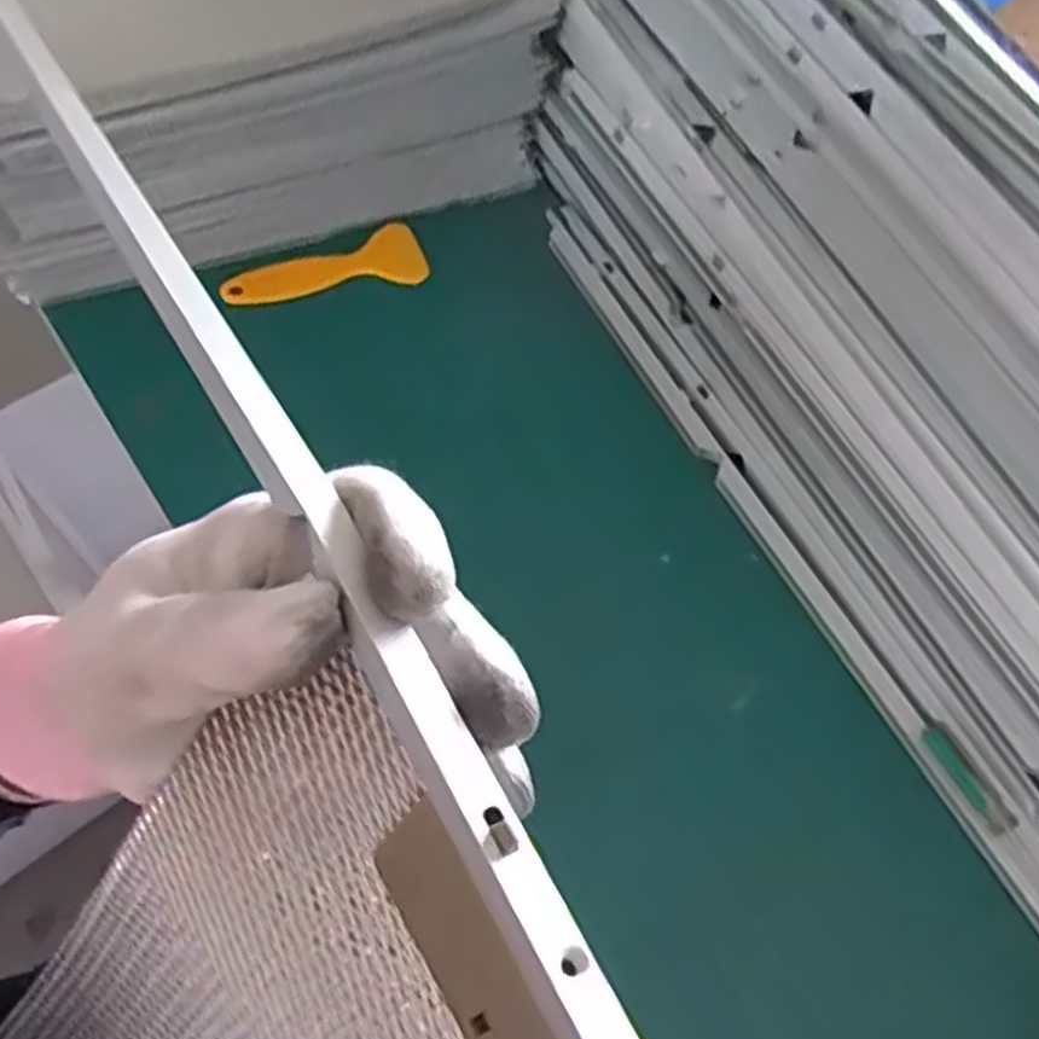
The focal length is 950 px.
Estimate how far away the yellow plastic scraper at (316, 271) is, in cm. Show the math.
Endpoints: (218, 288), (429, 262)
Physical span ≈ 13.5 cm
Span in the image = sqrt((429 - 218)^2 + (288 - 262)^2) = 213 px
Distance from the camera = focal length * physical span / span in the image = 950 * 13.5 / 213 = 60.2 cm
